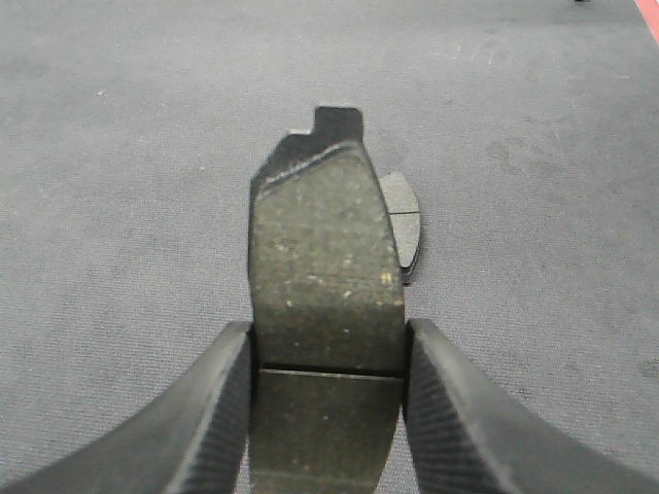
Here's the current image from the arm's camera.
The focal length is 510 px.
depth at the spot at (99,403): 34.1 centimeters
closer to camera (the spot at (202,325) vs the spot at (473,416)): The spot at (473,416)
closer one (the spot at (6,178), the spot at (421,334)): The spot at (421,334)
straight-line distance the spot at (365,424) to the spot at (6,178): 49.7 centimeters
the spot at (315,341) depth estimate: 10.4 centimeters
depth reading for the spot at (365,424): 11.1 centimeters
